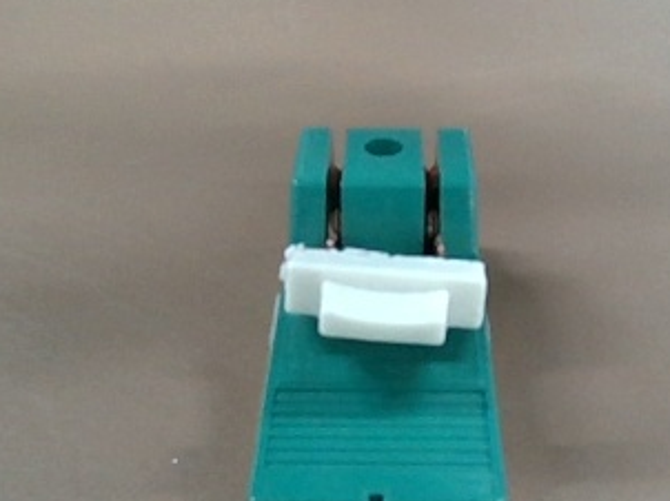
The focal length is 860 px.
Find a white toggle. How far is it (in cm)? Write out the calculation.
Position in the image: (384, 293)
Edge pixels: (285, 288), (484, 306)
Span in pixels = √((484 - 285)² + (306 - 288)²) = 200 px
True span ≈ 4.0 cm
Distance = focal length · true span / span in pixels = 860 · 4.0 / 200 = 17.2 cm
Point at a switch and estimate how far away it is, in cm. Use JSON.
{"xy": [382, 415], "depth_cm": 15.7}
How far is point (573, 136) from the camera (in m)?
0.309
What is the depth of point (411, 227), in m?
0.187
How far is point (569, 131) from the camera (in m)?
0.312
